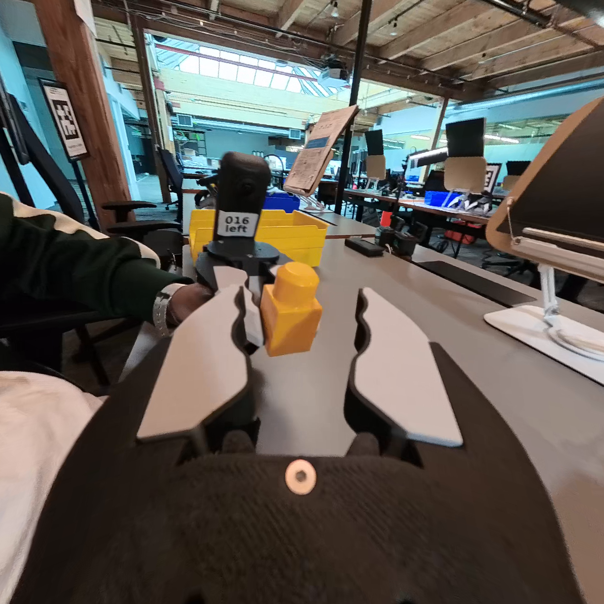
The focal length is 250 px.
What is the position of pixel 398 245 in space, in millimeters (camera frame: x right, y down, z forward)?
(292, -172, 767)

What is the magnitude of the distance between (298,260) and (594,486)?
1.680 feet

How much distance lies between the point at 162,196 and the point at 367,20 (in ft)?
15.835

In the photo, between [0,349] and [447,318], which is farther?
[447,318]

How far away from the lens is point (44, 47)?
3932 mm

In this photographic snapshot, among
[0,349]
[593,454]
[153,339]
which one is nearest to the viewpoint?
[593,454]

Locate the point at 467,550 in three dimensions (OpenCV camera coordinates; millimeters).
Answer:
(27, 41, 42)

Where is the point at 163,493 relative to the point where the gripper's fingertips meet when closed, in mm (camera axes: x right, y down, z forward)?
(-26, 43, -98)

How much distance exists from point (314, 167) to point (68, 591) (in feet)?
4.620

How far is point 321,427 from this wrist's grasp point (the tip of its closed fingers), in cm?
15.9

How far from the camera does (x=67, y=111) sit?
3.976ft

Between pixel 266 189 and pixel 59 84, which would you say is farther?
pixel 59 84

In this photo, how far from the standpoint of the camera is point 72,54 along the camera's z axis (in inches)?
48.40

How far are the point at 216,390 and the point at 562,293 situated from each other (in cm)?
231.7

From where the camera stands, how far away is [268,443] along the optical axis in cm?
22.2

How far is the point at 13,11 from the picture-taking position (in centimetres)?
368.0

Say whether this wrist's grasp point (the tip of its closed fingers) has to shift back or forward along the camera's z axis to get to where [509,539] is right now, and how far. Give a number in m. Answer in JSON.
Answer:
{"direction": "back", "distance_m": 0.100}

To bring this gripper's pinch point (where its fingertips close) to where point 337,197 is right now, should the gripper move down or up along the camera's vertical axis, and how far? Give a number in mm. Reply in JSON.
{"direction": "up", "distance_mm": 715}

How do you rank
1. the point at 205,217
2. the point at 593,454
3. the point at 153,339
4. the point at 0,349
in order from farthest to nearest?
1. the point at 153,339
2. the point at 205,217
3. the point at 0,349
4. the point at 593,454

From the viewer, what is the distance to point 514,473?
0.182 ft

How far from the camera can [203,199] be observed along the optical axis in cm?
112.3

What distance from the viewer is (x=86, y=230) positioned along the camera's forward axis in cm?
33.1

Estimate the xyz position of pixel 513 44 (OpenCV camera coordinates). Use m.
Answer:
(3.975, -4.831, 4.755)

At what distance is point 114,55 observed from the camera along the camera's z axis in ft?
16.287

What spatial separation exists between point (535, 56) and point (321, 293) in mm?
7686

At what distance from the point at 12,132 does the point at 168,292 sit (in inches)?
22.59

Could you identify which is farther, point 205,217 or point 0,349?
point 205,217
